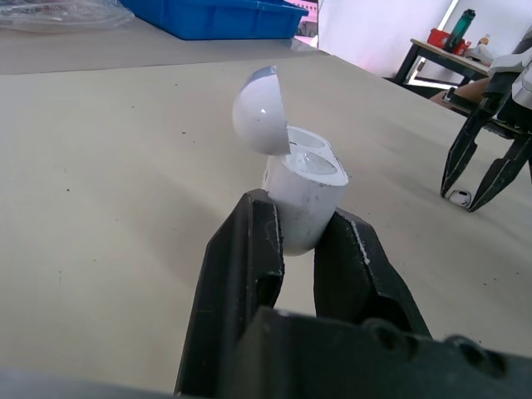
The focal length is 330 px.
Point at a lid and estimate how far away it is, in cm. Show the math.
Location: (259, 120)
Endpoints: (251, 76), (266, 154)
Size in pixels = √((266 − 251)² + (154 − 76)²) = 79 px
Actual size ≈ 1.9 cm
Depth = focal length × actual size / size in pixels = 330 × 1.9 / 79 = 7.9 cm
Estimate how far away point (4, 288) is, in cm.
12.4
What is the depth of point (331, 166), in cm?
8.5
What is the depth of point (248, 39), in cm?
56.7
